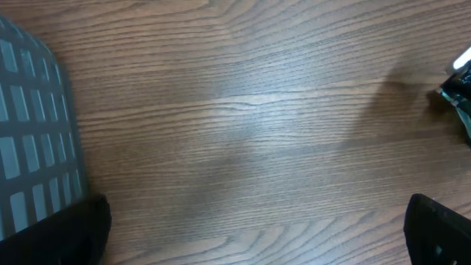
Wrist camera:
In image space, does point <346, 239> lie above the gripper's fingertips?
No.
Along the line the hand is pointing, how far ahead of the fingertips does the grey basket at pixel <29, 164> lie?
Approx. 90 mm.
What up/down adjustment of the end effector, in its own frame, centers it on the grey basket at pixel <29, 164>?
Down by 50 mm.
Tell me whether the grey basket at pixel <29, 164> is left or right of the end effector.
Left.
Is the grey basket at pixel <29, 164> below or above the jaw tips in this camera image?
Above.
